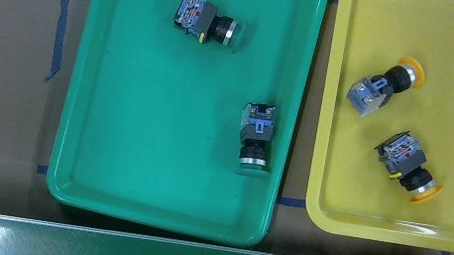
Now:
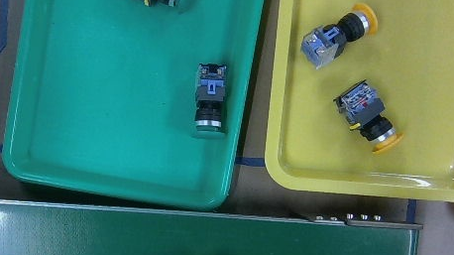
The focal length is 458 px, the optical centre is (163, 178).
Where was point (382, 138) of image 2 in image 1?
[421, 189]
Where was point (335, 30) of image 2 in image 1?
[383, 81]
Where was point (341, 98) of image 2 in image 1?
[383, 147]
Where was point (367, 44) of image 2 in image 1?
[411, 96]
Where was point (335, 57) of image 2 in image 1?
[380, 106]
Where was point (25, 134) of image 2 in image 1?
[70, 157]
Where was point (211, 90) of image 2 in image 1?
[259, 129]
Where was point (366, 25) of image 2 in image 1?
[413, 78]
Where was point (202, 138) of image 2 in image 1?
[244, 175]
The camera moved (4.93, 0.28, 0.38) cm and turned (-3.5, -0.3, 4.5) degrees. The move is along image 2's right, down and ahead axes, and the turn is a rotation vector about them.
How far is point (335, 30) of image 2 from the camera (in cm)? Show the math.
In image 1: (383, 81)
Lens distortion: small
Corrected for the turn = (383, 81) rotated by (3.5, 0.3, -4.5) degrees = (380, 34)
Parallax in x = 380 - 335 = 45 px
Pixels from centre = 380 - 163 = 217 px
Depth = (focal length * move right - pixels from centre * move ahead) / parallax = (458 * 4.93 - 217 * 0.38) / 45 = (2257.94 - 82.46) / 45 = 2175.48 / 45 = 48.3 cm
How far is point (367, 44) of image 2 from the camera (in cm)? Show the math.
In image 1: (411, 96)
Lens distortion: small
Corrected for the turn = (411, 96) rotated by (3.5, 0.3, -4.5) degrees = (409, 47)
Parallax in x = 409 - 367 = 42 px
Pixels from centre = 409 - 163 = 246 px
Depth = (focal length * move right - pixels from centre * move ahead) / parallax = (458 * 4.93 - 246 * 0.38) / 42 = (2257.94 - 93.48) / 42 = 2164.46 / 42 = 51.5 cm
